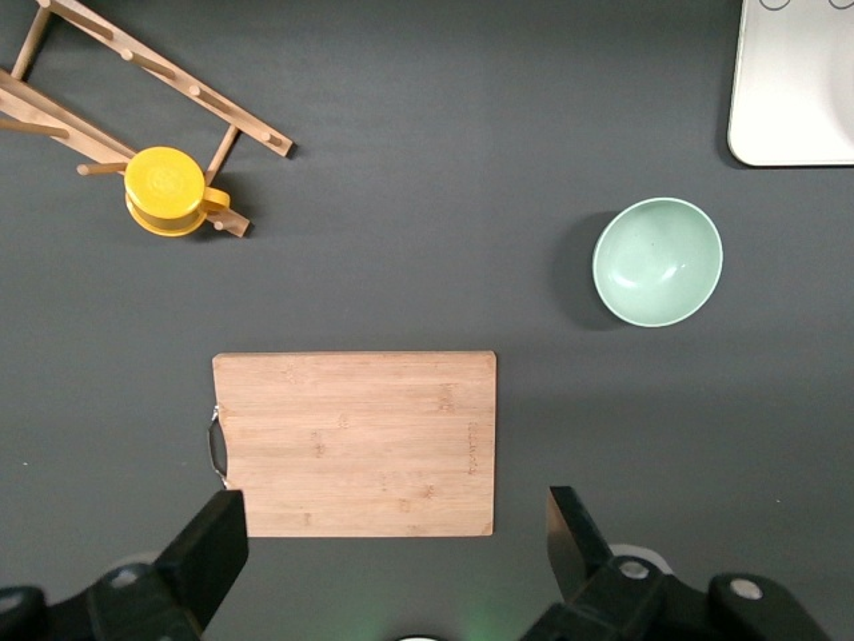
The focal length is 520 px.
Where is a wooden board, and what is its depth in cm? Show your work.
Position in the image: (354, 444)
Edges: (226, 445), (494, 443)
Apparent size = √((494 - 226)² + (445 - 443)²) = 268 px
Physical size ≈ 32.6 cm
Distance from the camera = focal length · physical size / apparent size = 520 · 32.6 / 268 = 63.3 cm
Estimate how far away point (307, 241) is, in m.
0.58
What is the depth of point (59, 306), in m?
0.60
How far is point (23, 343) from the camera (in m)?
0.61
